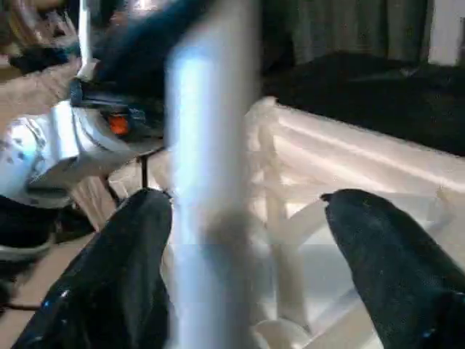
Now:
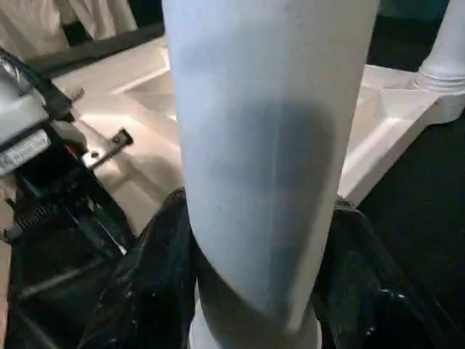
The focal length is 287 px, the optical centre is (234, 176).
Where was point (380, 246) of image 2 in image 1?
on the gripper
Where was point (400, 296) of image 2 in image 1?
on the gripper
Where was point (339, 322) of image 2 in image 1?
on the gripper
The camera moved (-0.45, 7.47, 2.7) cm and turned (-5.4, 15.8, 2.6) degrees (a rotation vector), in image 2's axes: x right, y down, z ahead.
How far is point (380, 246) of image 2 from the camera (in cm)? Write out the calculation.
In image 1: it moves with the camera, so can't triangulate
Depth ≈ 6.4 cm
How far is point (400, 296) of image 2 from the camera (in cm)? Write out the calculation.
In image 1: it moves with the camera, so can't triangulate
Depth ≈ 5.3 cm
